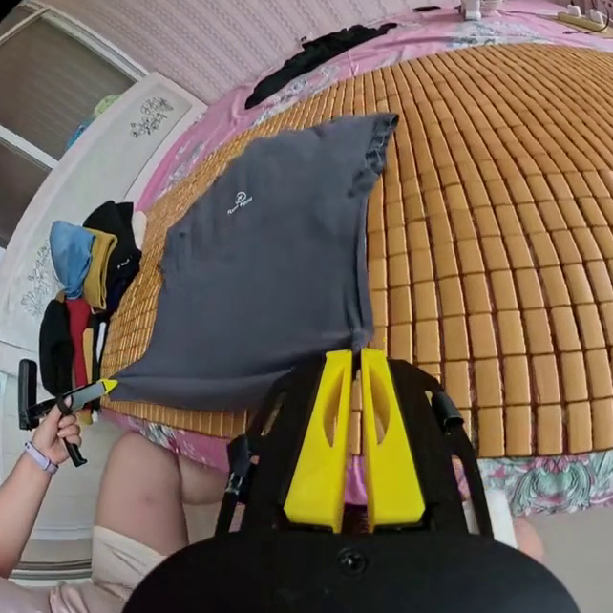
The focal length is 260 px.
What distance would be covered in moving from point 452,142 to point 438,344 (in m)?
0.299

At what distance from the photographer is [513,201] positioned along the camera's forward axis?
0.225 m

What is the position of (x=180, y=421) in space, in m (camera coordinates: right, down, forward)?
(-0.211, 0.177, 0.388)

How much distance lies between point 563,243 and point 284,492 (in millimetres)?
302

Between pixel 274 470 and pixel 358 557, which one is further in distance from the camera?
pixel 274 470

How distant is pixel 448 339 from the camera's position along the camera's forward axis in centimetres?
21.3

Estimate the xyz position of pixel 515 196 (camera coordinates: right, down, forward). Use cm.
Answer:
(22.1, -13.3, 22.6)

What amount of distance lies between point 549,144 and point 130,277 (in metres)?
1.084

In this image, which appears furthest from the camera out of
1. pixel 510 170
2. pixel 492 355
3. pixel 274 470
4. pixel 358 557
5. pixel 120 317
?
pixel 120 317

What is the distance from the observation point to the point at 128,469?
43.1 cm

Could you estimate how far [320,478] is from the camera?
60mm

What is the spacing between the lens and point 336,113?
522mm

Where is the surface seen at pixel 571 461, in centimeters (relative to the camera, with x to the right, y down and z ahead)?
(20.6, 11.6, 11.5)

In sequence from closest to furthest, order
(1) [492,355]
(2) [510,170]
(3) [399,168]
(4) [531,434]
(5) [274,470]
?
1. (5) [274,470]
2. (4) [531,434]
3. (1) [492,355]
4. (2) [510,170]
5. (3) [399,168]

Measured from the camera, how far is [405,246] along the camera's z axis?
280 mm

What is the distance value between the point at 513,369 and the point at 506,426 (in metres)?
0.048

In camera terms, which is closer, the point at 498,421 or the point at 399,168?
the point at 498,421

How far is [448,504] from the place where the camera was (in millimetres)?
46

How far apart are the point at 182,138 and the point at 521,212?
74.12 inches

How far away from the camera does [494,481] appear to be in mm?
150

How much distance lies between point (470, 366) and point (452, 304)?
0.062 m

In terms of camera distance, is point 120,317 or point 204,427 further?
point 120,317

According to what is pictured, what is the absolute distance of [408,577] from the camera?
3.0 centimetres
